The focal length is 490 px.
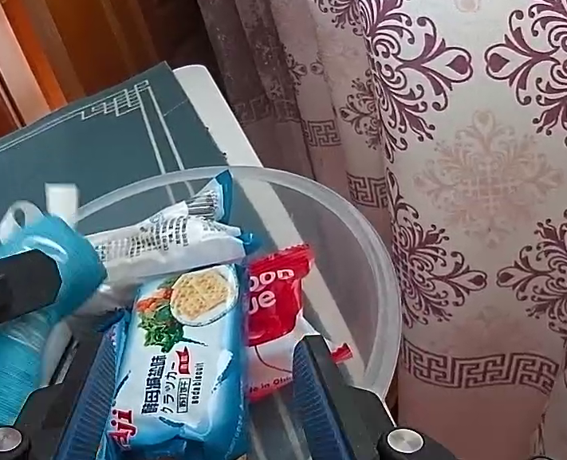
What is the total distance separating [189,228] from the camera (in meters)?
0.227

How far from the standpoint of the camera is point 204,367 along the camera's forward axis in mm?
154

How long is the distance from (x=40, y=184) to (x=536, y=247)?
41.1 cm

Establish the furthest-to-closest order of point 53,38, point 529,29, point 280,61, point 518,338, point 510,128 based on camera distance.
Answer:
point 280,61 > point 53,38 > point 518,338 > point 510,128 > point 529,29

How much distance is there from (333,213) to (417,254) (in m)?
0.135

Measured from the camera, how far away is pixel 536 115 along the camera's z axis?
25.0cm

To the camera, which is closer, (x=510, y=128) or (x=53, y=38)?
(x=510, y=128)

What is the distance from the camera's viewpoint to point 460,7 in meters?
0.222

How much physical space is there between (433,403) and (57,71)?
1.999 ft

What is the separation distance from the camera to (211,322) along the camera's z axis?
17.0 cm

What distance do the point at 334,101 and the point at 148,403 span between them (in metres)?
0.510

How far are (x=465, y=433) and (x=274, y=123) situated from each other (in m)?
0.656

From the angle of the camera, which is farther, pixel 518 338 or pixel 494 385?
pixel 494 385

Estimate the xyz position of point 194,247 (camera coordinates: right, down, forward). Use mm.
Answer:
(-40, 8, 222)

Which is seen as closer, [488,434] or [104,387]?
[104,387]

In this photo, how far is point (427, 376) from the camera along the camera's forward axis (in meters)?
0.423

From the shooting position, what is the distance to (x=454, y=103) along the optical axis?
258mm

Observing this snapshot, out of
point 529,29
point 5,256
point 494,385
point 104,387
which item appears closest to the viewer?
point 104,387

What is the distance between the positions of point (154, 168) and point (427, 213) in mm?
209

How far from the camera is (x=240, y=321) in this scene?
0.571ft

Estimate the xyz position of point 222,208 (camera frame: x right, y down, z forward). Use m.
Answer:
(-0.032, -0.011, 0.256)

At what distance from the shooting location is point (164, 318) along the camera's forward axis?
176 millimetres

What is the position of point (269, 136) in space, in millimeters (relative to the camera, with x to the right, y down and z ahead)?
(-26, -182, 951)
